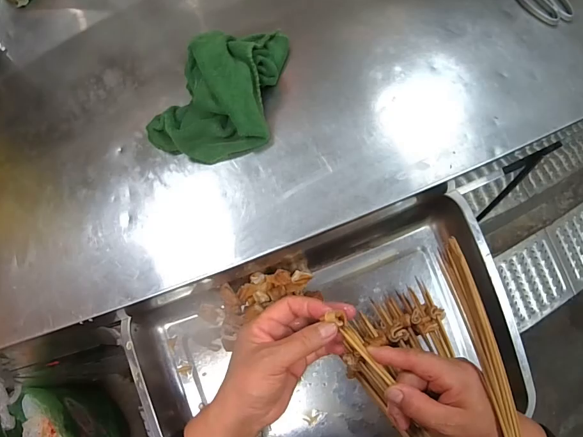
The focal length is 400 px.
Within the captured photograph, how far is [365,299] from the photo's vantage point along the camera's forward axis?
417 millimetres

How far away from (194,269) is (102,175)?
0.498 feet

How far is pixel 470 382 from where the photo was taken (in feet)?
0.82

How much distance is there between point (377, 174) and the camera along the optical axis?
356 mm

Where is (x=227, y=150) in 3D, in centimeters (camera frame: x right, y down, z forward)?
(-6.1, -6.6, 37.2)

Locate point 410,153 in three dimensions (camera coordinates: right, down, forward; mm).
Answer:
(113, -60, 357)

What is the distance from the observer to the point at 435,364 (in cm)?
27.0

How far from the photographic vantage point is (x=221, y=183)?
0.37m

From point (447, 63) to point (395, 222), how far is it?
187mm

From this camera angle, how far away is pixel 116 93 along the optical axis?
42.2 cm

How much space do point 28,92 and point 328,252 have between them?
1.540ft

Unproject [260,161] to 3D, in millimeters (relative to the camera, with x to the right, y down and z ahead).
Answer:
(-29, -54, 374)

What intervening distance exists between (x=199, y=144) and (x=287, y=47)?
150mm

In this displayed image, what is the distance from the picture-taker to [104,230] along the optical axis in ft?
1.19

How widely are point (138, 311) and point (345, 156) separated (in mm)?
270

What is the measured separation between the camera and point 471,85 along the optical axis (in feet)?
1.24

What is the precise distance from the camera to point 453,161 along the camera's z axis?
35.3 cm
